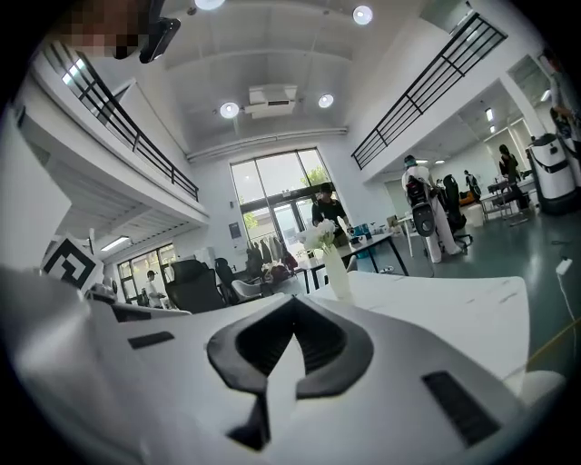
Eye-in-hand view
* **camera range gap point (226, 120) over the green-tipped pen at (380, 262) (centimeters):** Not in this picture.
* **point (364, 189) depth from viewpoint (centimeters):** 481
* **farther from lens, the slim white vase or point (370, 183):** point (370, 183)
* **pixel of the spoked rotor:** Spoked rotor not found.
